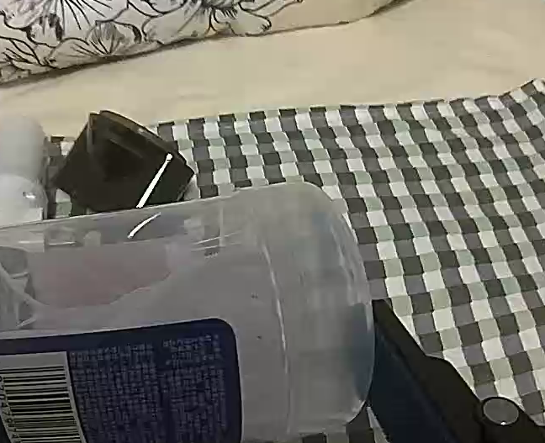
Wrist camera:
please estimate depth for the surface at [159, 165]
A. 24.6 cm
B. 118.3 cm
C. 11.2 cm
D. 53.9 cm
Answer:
A.
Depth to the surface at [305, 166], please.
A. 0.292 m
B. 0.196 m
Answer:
A.
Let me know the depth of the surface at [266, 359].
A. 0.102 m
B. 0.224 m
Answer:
A.
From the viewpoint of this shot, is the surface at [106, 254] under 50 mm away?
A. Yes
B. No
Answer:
B.
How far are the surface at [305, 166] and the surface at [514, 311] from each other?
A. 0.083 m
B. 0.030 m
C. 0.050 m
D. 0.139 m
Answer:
D.
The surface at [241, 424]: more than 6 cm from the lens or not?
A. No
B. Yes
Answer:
B.
